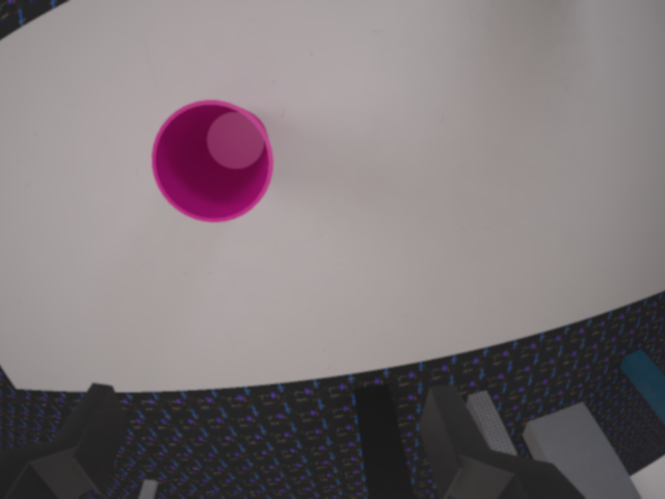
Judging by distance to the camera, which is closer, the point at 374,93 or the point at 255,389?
the point at 374,93

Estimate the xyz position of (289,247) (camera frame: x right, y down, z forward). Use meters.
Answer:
(-0.044, -0.002, 0.376)

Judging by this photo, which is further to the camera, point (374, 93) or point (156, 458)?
point (156, 458)

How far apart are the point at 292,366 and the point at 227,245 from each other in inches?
7.05

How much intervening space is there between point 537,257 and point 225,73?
0.400 meters

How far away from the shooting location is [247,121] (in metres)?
0.314

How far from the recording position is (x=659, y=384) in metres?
1.580

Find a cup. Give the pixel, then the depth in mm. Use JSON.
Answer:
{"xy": [212, 160], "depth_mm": 321}

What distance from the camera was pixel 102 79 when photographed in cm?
28.2

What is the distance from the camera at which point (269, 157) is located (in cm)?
23.3

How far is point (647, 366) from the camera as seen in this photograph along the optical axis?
5.678 feet

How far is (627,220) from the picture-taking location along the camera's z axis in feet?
1.303

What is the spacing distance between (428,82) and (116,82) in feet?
0.975

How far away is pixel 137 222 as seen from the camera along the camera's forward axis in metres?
0.350

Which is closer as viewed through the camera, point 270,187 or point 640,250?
point 270,187

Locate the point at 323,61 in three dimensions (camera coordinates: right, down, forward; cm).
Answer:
(-0.5, -16.7, 30.1)

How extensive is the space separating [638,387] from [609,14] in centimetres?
247.8

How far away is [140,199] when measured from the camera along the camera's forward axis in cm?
33.9
